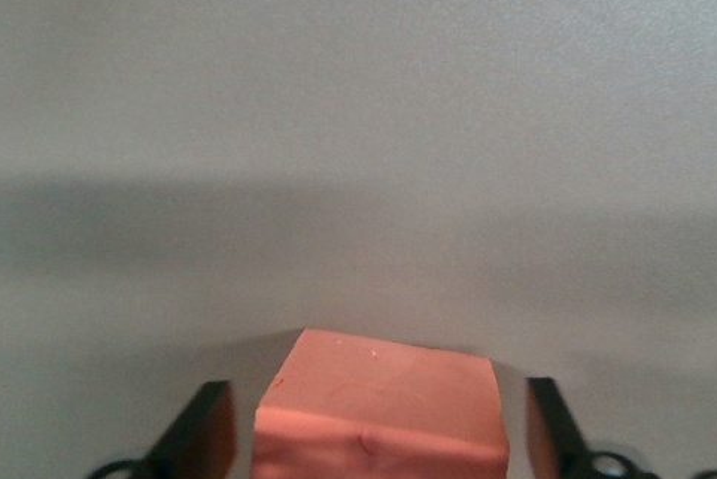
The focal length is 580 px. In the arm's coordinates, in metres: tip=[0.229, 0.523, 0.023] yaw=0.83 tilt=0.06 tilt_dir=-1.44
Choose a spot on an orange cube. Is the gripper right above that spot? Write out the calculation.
Orange cube: at (383, 421)
Spot straight below the gripper: (381, 393)
Error right in the image ≈ 0.003 m
Error up in the image ≈ 0.007 m, after correcting for the viewing angle (in raw pixels, the point is below the landing spot)
Image right, in the arm's axes = (cos(yaw), sin(yaw)) = (cos(0.83), sin(0.83)) = (0.675, 0.738)
Image up, in the arm's axes = (-sin(yaw), cos(yaw)) = (-0.738, 0.675)
Move = error right × image right + error up × image up = 0.003 × (0.675, 0.738) + 0.007 × (-0.738, 0.675) = (-0.003, 0.007) m
New position = tip + move = (0.229, 0.523) + (-0.003, 0.007) = (0.226, 0.530) m
Distance to move = √((-0.003)² + 0.007²) = 0.008 m
Lined up (within 0.02 m)? 0.008 < 0.02, so yes
